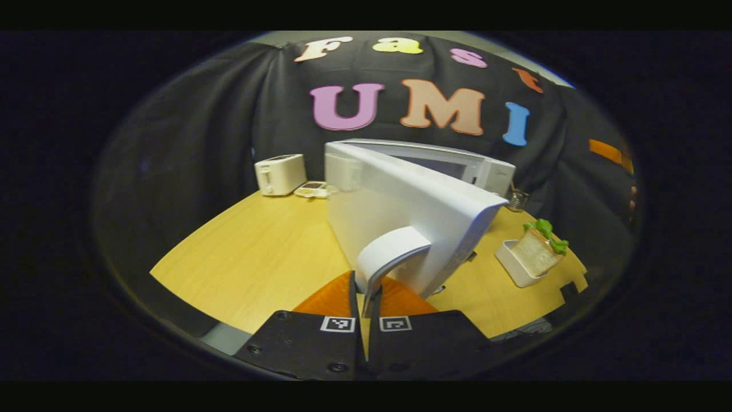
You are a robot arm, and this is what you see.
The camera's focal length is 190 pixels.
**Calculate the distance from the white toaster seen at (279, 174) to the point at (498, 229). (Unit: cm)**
77.5

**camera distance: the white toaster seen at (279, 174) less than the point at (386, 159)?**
Nope

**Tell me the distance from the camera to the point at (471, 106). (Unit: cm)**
56.4

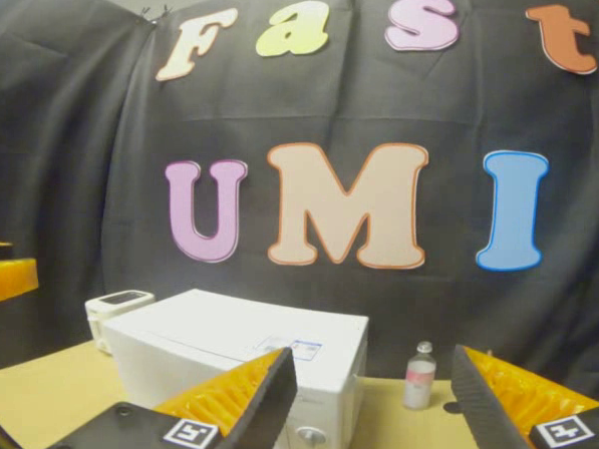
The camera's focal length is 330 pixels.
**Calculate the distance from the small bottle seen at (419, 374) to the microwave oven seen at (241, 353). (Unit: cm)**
42.3

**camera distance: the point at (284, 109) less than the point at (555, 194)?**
Nope

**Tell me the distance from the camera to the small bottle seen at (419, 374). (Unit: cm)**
64.3

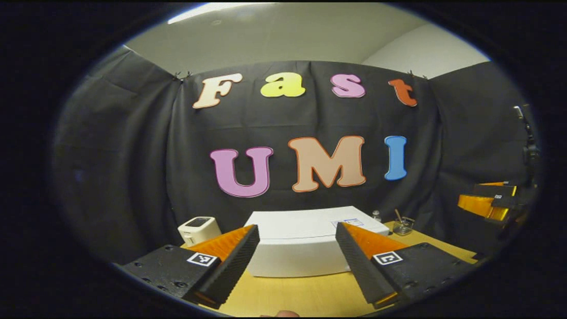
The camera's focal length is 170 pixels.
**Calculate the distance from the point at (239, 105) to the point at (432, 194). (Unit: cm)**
132.0

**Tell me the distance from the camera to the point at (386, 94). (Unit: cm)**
79.1

